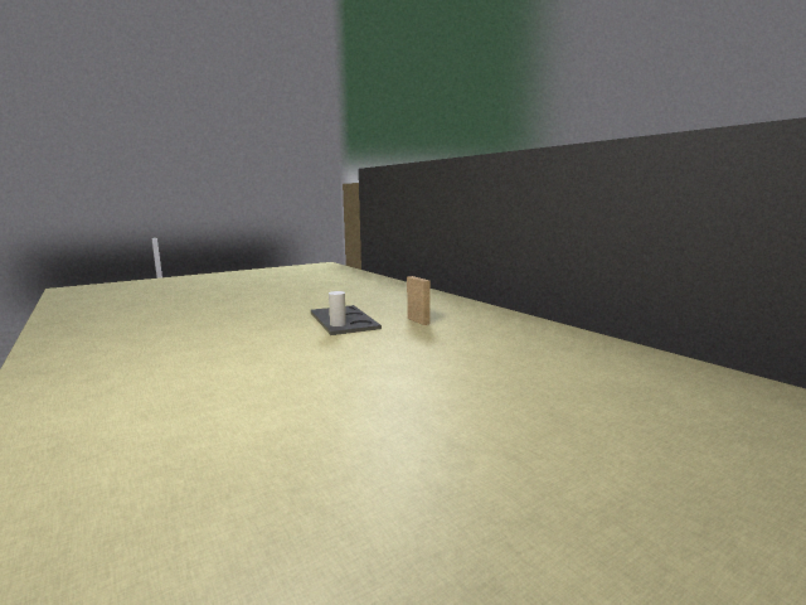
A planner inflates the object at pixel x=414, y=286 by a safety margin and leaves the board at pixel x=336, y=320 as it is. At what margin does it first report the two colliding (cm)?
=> 8
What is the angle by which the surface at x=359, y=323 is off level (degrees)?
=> 1
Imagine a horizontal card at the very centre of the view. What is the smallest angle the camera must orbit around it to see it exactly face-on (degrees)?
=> 77
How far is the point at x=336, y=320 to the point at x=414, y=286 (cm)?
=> 18
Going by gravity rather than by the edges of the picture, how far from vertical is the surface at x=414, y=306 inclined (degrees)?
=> 0
